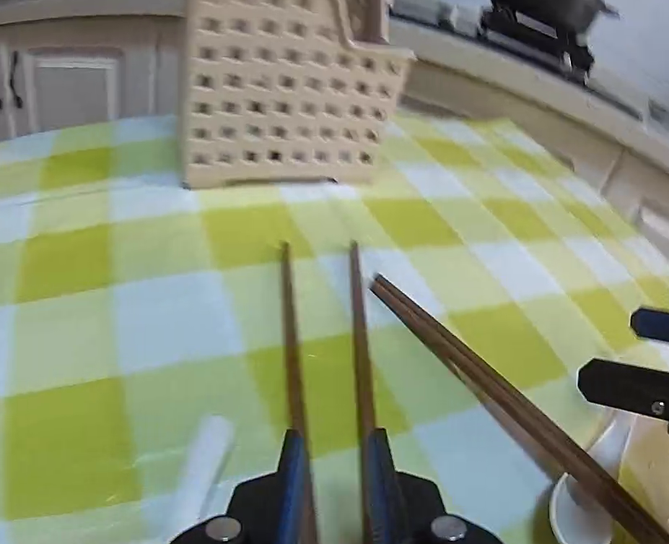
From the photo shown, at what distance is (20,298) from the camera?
0.621 ft

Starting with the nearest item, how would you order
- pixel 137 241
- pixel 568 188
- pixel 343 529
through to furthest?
pixel 343 529 → pixel 137 241 → pixel 568 188

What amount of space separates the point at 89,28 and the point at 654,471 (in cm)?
90.5

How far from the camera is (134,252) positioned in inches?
9.08

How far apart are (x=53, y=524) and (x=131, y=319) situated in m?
0.103

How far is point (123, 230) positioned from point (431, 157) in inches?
11.31

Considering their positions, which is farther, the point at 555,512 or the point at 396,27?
the point at 396,27

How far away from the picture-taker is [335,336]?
0.696 feet

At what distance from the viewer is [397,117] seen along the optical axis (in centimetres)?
48.2

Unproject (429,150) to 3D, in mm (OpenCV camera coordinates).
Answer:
(93, -121, 423)

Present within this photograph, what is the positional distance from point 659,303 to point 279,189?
33.5 cm

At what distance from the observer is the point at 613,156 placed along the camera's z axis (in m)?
0.568

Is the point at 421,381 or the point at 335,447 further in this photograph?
the point at 421,381

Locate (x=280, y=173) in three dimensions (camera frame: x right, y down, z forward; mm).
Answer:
(-37, -69, 304)

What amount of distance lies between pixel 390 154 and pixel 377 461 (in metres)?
0.333

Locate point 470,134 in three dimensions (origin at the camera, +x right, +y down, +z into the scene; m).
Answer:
(0.160, -0.169, 0.499)

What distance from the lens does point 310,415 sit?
0.577 feet

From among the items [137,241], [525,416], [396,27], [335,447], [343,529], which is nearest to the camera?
[343,529]

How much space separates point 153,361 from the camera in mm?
180

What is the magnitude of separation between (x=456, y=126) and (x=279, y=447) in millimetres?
461

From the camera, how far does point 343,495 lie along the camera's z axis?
151 millimetres

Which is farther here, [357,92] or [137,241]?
[357,92]

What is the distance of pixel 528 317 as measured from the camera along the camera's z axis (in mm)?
256
